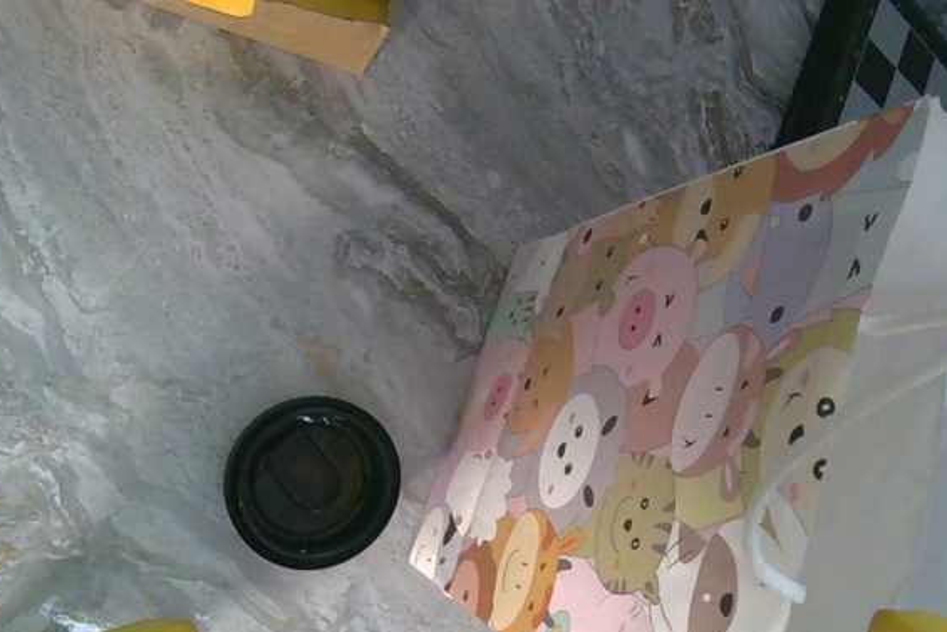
### If a crop mistakenly cut the part of the bag at column 632, row 502 out of the photo, which half was kept, left or right?
Left.

### If you pull the black lid toward the centre of the photo, on which side of it are you, right or left?
Right.

